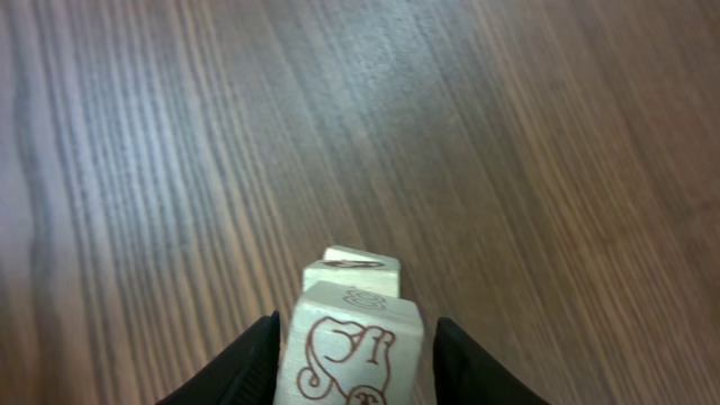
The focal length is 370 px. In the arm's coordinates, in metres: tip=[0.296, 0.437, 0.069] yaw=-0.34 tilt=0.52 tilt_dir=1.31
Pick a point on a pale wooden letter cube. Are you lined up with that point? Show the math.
Pale wooden letter cube: at (351, 359)
Spot straight below the gripper: (355, 335)
Offset right in the image ~ 0.000 m
Offset up in the image ~ -0.002 m
Image right, in the arm's axes = (cos(yaw), sin(yaw)) = (cos(-0.34), sin(-0.34)) = (0.943, -0.333)
Image up, in the arm's axes = (-sin(yaw), cos(yaw)) = (0.333, 0.943)
Move = offset right * image right + offset up * image up = 0.000 * (0.943, -0.333) + (-0.002) * (0.333, 0.943) = (-0.001, -0.002) m
Goal = tip + move = (0.296, 0.437) + (-0.001, -0.002) = (0.295, 0.435) m
Distance to move = sqrt((-0.001)**2 + (-0.002)**2) = 0.002 m
Lined up (within 0.02 m)? 0.002 < 0.02, so yes
